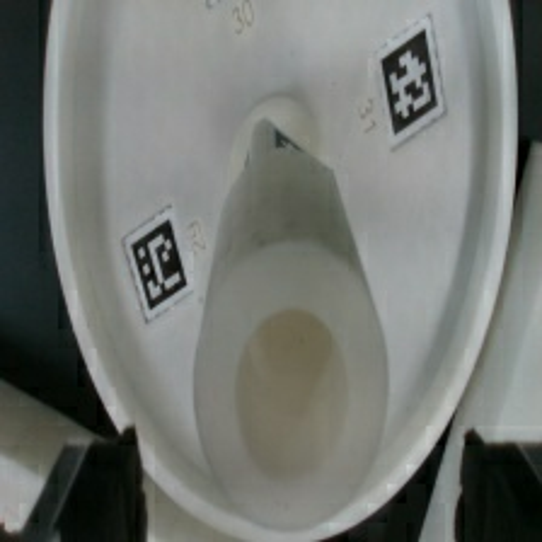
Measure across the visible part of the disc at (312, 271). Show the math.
True size ≈ 19.7 cm
Edges: (59, 271), (502, 271)
Size in the image = 502 − 59 = 443 px
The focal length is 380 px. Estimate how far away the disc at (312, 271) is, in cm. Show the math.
Distance from the camera = focal length × true size ÷ size in the image = 380 × 19.7 ÷ 443 = 16.9 cm
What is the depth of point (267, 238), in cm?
7.7
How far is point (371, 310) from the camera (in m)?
0.080
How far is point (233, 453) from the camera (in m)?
0.085
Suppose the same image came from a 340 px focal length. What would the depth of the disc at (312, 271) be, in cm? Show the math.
Distance from the camera = focal length × true size ÷ size in the image = 340 × 19.7 ÷ 443 = 15.1 cm
